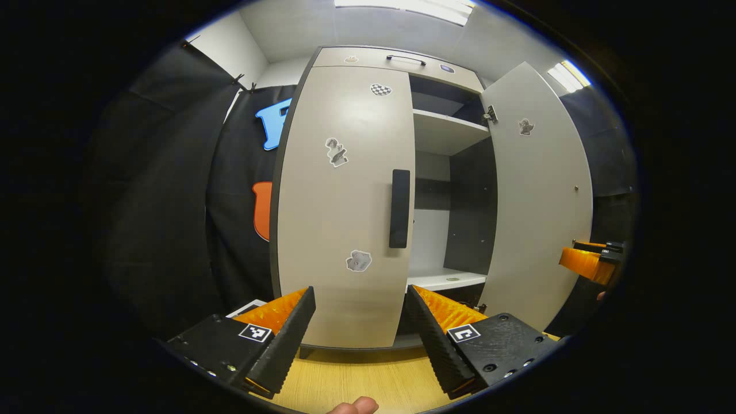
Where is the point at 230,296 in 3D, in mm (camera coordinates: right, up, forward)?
(-624, -457, 578)

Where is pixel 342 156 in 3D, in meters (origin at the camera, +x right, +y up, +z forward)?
(-0.043, 0.107, 0.311)

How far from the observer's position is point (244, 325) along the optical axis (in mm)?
62

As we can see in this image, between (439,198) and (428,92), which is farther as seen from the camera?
(439,198)

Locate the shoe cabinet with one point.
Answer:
(397, 57)

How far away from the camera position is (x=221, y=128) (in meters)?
0.577

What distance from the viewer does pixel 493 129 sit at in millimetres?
354

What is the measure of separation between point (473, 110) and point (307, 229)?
1.924ft

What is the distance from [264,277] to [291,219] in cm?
55.2

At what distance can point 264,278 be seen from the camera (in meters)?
0.644

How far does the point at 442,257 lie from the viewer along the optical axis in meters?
0.639

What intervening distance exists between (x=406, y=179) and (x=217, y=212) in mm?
758

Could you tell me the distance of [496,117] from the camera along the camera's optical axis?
325 mm

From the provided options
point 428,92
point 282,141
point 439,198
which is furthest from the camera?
point 439,198

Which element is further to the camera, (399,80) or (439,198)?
(439,198)

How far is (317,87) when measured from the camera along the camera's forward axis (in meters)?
0.307

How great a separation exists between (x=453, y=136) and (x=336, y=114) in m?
0.333

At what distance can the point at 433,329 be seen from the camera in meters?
0.078
